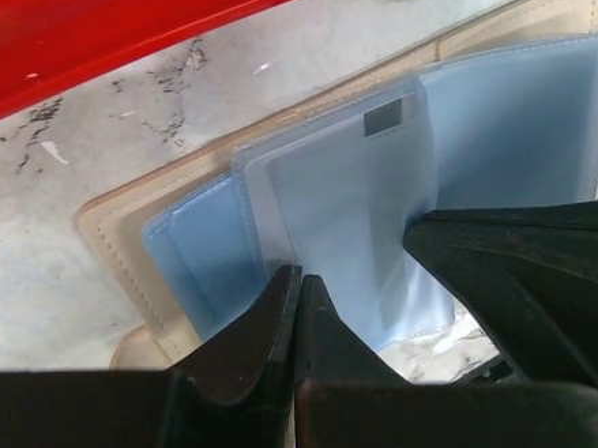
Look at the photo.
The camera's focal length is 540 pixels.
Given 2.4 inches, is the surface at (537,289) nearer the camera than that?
no
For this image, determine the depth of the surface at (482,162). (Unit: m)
about 0.164 meters
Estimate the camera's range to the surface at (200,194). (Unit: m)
about 0.132 meters
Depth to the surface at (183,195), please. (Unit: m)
about 0.134 meters
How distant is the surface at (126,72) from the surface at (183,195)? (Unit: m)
about 0.033 meters
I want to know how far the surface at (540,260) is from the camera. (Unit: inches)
about 5.2 inches
